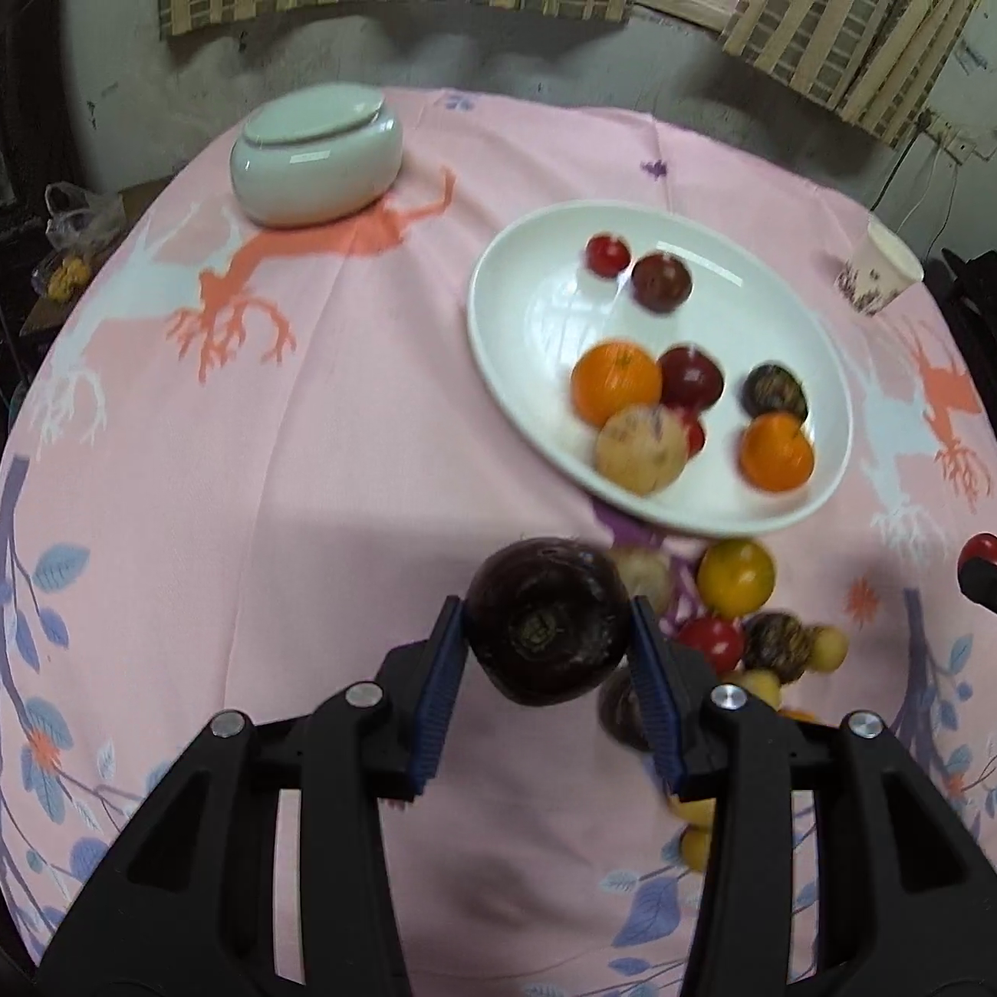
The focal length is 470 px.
**Question:** Would pushing the dark fruit seen at (546, 607) to the left, as seen from the camera, move it toward the paper cup seen at (883, 268)?
**Answer:** no

**Question:** If the dark fruit seen at (546, 607) were pushed sideways until it fit snugly against the paper cup seen at (883, 268), which way would it travel in the photo, left or right?
**Answer:** right

**Question:** After a quarter turn clockwise of the image, which of the dark fruit seen at (546, 607) or the paper cup seen at (883, 268) lies closer to the right edge?
**Answer:** the paper cup

**Question:** Of the dark fruit seen at (546, 607) and the paper cup seen at (883, 268), is the dark fruit seen at (546, 607) the one that isn't nearer the camera?
**Answer:** no

